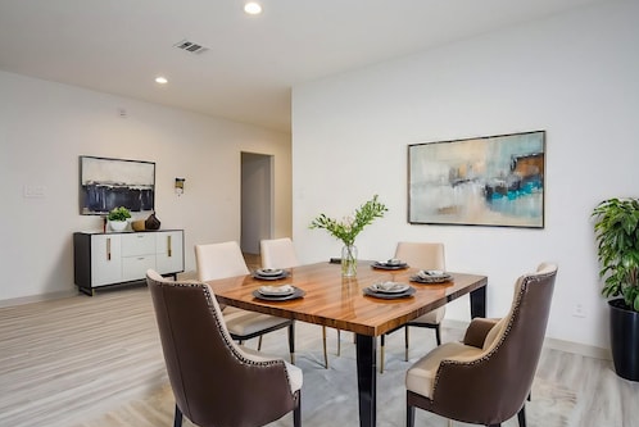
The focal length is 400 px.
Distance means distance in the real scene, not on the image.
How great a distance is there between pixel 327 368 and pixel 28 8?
354 cm

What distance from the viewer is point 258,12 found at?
3107mm

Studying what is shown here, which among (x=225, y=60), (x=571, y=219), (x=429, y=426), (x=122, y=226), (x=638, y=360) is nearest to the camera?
(x=429, y=426)

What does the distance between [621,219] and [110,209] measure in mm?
5544

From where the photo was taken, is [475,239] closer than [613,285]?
No

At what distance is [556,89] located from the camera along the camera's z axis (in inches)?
129

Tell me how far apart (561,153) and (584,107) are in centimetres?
38

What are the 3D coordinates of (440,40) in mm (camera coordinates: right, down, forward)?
(1122, -1615, 3726)

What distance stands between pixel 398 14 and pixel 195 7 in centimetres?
160

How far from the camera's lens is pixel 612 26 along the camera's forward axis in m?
3.04

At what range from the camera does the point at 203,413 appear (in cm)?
147

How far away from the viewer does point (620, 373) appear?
2721 millimetres

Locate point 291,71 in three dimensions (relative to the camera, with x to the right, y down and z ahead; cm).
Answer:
(-32, -163, 451)

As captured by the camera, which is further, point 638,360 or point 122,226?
point 122,226

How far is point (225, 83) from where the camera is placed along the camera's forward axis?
494cm

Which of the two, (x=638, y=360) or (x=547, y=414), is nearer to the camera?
(x=547, y=414)

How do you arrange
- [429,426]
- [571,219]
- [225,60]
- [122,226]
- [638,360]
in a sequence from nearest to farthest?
[429,426] < [638,360] < [571,219] < [225,60] < [122,226]

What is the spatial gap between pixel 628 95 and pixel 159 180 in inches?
219

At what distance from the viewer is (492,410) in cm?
150

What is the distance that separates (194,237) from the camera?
6448mm

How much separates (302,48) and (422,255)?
7.55 ft

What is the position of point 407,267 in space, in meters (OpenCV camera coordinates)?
(0.62, 0.38, 2.82)

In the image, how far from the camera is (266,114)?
21.8 ft
